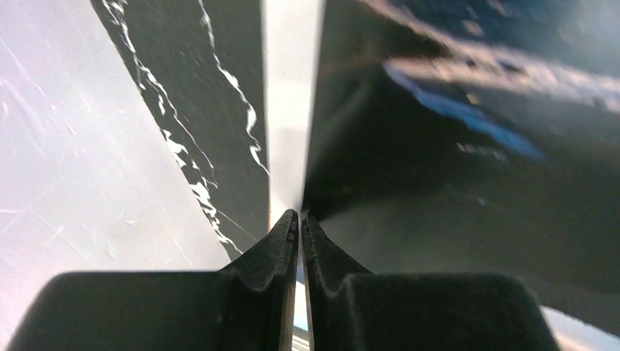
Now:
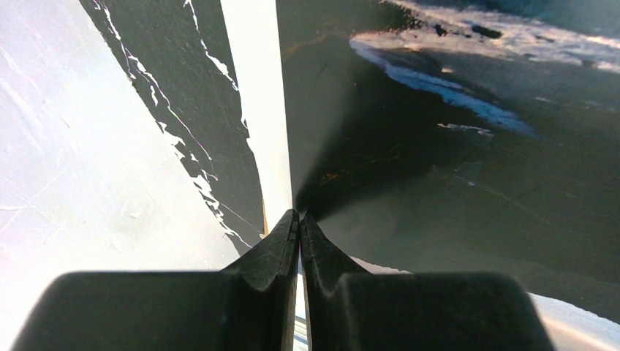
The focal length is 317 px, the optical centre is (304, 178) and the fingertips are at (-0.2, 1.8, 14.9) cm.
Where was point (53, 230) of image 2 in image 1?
[51, 235]
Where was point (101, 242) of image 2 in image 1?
[96, 248]
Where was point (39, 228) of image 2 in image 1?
[38, 232]
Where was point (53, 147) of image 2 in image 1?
[56, 152]
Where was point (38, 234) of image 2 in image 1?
[36, 238]
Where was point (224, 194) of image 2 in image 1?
[222, 202]
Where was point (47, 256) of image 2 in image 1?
[44, 260]
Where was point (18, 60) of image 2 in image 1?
[27, 66]
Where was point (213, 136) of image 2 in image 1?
[217, 145]
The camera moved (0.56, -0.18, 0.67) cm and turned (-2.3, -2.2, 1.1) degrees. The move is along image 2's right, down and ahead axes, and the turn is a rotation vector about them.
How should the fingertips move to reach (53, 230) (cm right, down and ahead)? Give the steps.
Match in image 1: (51, 235)
Lens distortion: small
Without the rotation = (51, 235) rotated by (2.3, 2.2, -1.1) degrees = (73, 225)
Shift in x = 73 − 53 = 20 px
Pixels from centre = 73 − 304 = -231 px
Depth = (focal length × move right − pixels from centre × move ahead) ÷ shift = (317 × 0.56 − (-231) × 0.67) ÷ 20 = (177.52 − (-154.77)) ÷ 20 = 332.29 ÷ 20 = 16.6 cm
Right of the camera ≈ -13.3 cm
Down from the camera ≈ 2.8 cm
Offset = (right, down, depth) − fingertips = (-13.3, 2.8, 16.6) − (-0.2, 1.8, 14.9) = (-13.1, 1.0, 1.7) cm
Is that point where the fingertips would close? no
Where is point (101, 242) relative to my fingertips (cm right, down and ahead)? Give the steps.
Match in image 1: (96, 248)
Lens distortion: small
Without the rotation = (96, 248) rotated by (2.3, 2.2, -1.1) degrees = (116, 237)
Shift in x = 116 − 101 = 15 px
Pixels from centre = 116 − 304 = -188 px
Depth = (focal length × move right − pixels from centre × move ahead) ÷ shift = (317 × 0.56 − (-188) × 0.67) ÷ 15 = (177.52 − (-125.96)) ÷ 15 = 303.48 ÷ 15 = 20.2 cm
Right of the camera ≈ -13.1 cm
Down from the camera ≈ 4.1 cm
Offset = (right, down, depth) − fingertips = (-13.1, 4.1, 20.2) − (-0.2, 1.8, 14.9) = (-12.9, 2.3, 5.3) cm
Is that point where the fingertips would close? no
